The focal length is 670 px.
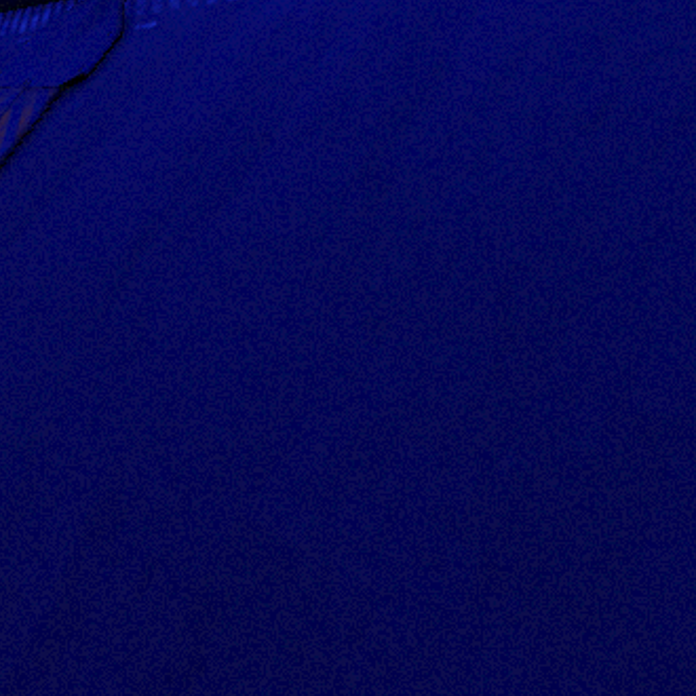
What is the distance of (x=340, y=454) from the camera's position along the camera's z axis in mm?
1459

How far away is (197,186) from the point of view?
223cm

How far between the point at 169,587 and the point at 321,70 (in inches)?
62.9

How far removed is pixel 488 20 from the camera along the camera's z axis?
1.85 meters

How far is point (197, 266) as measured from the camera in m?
2.02

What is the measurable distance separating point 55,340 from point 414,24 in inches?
60.4

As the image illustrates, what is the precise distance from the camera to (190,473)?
65.2 inches

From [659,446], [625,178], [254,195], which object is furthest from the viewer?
[254,195]

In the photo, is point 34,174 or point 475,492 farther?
point 34,174

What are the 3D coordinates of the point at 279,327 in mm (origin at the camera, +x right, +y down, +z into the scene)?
(-170, -64, 1723)

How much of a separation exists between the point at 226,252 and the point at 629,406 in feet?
4.01

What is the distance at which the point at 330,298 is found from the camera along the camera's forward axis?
5.50ft

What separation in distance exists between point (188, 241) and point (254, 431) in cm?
77

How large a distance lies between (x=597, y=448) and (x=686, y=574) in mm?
227

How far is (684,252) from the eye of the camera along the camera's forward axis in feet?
4.09

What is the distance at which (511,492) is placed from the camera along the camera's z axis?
1.23 meters

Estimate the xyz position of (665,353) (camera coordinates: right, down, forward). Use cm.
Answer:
(56, 0, 119)

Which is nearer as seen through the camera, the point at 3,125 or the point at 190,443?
the point at 190,443

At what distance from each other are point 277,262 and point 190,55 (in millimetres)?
1442

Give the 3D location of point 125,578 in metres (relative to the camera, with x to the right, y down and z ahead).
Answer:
(-0.49, 0.49, 1.62)

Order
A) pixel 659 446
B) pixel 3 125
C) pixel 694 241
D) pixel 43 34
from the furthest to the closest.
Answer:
pixel 43 34
pixel 3 125
pixel 694 241
pixel 659 446

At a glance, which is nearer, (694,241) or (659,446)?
(659,446)

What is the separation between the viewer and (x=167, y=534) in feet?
5.28
